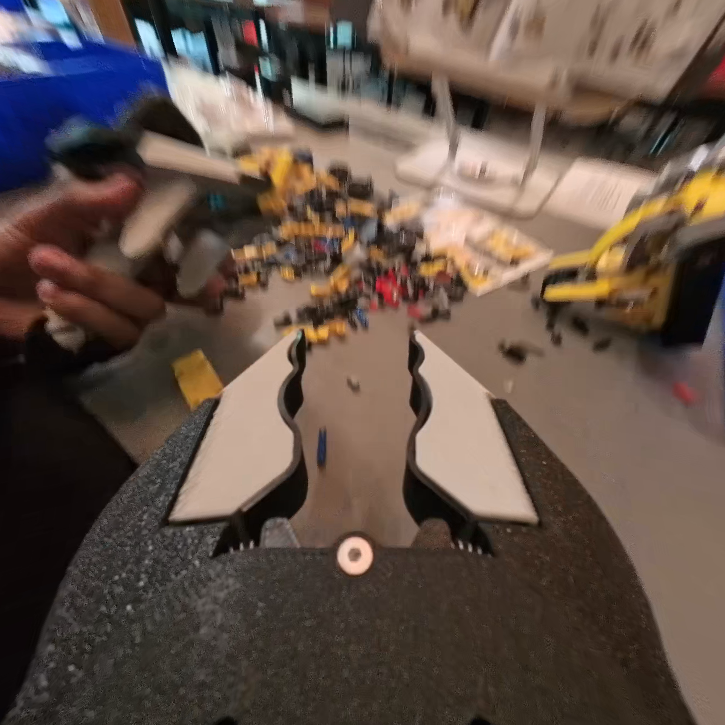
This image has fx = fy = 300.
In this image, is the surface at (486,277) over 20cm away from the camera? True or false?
True.
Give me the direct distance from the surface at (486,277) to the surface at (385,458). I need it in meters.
The distance is about 0.230m.
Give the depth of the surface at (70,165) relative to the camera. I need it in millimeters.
The camera is 159mm from the surface at (70,165).
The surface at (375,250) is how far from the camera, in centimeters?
Looks like 33.6cm.
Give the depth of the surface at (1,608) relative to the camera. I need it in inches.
Around 5.1in.
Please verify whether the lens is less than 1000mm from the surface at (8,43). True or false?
True.
